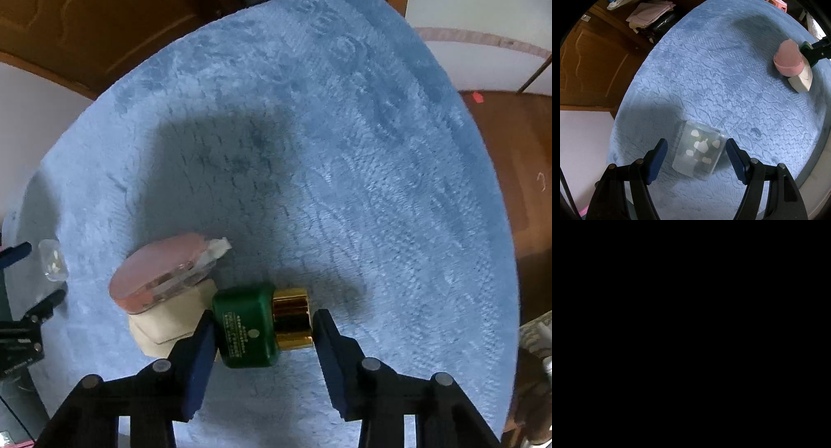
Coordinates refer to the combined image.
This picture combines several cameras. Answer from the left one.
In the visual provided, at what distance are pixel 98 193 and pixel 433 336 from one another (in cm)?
24.9

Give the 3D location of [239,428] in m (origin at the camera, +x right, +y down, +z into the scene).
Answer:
(-0.024, 0.134, 0.126)

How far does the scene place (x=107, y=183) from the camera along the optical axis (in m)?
0.164

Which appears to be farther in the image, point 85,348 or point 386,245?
point 85,348

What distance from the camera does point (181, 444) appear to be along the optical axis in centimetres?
13.6

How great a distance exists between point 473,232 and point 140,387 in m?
0.158

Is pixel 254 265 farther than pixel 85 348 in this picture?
No

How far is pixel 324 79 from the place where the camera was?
0.127m

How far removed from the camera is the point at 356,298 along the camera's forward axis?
116 mm

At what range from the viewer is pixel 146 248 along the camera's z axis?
0.469 ft

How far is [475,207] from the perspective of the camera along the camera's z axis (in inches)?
4.04

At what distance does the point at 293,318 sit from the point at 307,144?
0.281ft

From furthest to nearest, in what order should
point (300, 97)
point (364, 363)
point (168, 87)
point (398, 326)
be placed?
point (168, 87), point (300, 97), point (398, 326), point (364, 363)

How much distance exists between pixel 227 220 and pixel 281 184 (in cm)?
3.4

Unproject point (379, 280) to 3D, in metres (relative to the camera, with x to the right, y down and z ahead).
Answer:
(0.050, 0.026, 0.114)

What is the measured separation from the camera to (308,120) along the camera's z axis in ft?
0.420

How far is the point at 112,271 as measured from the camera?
0.158 m
